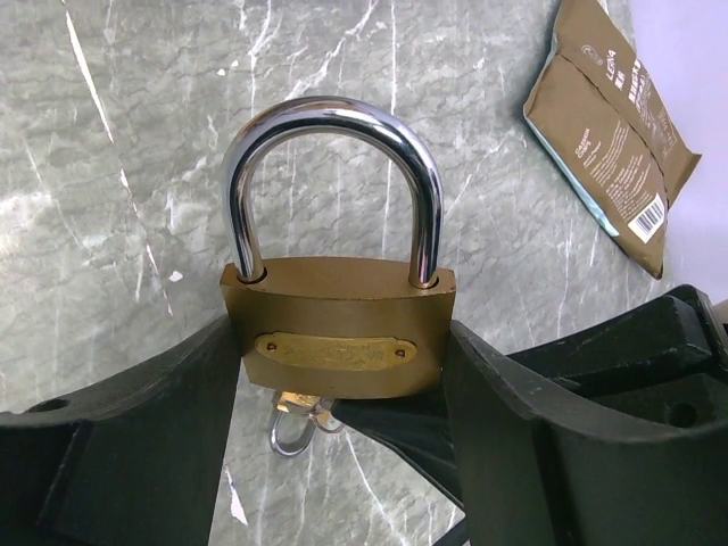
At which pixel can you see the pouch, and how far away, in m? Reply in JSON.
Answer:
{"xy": [615, 124], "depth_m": 0.437}

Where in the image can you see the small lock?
[298, 404]

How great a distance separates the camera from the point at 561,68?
0.41 meters

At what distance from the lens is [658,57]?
1.845 ft

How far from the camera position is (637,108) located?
0.46m

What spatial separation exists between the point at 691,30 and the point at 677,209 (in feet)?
0.72

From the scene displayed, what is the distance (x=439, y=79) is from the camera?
1.162 feet

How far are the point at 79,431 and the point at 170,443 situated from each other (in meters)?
0.03

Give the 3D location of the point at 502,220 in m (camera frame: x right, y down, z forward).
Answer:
(0.123, -0.049, 0.392)

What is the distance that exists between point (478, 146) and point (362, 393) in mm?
291

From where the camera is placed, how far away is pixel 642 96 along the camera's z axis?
47.7 centimetres

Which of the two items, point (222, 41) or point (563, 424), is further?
point (222, 41)

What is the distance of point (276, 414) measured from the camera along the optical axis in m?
0.27

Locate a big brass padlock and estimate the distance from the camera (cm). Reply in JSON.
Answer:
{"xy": [339, 341], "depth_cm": 13.1}

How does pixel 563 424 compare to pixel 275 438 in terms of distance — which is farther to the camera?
pixel 275 438

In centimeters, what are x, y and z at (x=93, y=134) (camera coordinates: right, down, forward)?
(-13.5, -7.1, 22.2)

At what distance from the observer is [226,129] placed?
0.26 meters

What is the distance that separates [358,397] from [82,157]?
0.18 metres

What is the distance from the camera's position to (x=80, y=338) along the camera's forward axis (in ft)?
0.71

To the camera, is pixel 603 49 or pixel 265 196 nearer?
pixel 265 196
